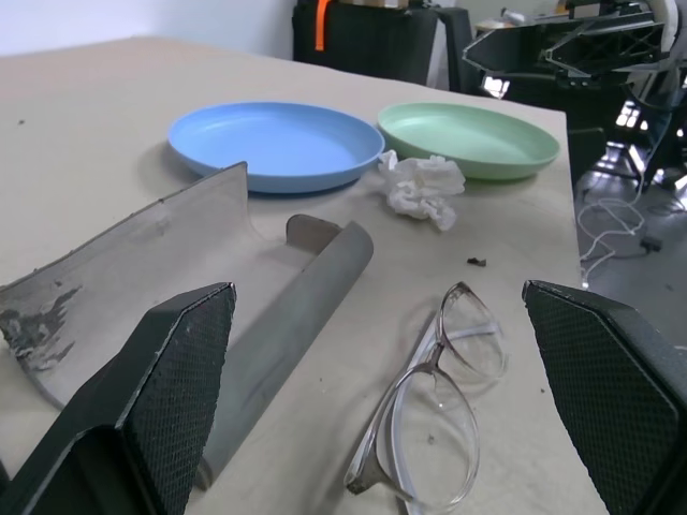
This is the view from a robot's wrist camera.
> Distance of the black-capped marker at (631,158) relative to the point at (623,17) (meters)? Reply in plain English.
I don't see the black-capped marker anywhere in the frame.
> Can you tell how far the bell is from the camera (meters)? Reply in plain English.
This photo doesn't show any bell.
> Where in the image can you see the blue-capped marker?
I can't tell, because I don't see any blue-capped marker.
